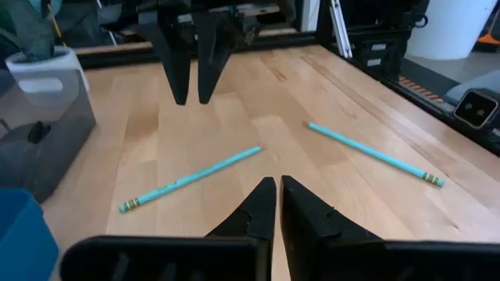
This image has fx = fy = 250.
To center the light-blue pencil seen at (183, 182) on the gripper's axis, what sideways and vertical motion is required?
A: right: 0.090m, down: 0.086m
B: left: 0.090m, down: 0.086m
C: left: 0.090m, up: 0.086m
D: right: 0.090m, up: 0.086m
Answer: B
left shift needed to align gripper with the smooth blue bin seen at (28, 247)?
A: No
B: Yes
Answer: B
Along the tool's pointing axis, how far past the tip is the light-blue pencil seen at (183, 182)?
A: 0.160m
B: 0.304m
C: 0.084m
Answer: A
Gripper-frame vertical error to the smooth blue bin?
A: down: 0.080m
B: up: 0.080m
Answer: A
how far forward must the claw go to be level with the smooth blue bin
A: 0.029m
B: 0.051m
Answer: B
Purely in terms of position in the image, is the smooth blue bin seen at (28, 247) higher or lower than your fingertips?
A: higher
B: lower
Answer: B
